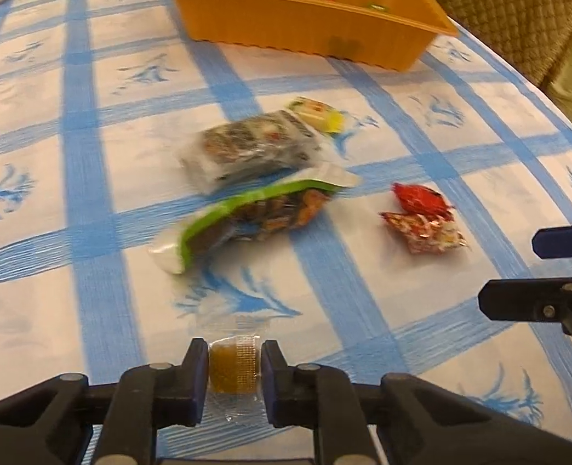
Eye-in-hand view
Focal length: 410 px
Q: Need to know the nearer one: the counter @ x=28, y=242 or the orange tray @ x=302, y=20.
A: The counter.
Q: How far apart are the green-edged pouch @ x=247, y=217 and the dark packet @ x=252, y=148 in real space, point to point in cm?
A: Roughly 5.6 centimetres.
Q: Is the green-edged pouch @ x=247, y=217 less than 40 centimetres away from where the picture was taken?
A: Yep.
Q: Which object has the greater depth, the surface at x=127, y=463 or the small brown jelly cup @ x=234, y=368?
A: The small brown jelly cup @ x=234, y=368.
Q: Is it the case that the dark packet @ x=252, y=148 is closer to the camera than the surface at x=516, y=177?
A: Yep.
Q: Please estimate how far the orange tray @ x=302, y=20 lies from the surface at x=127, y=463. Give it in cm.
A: Roughly 35.0 centimetres.
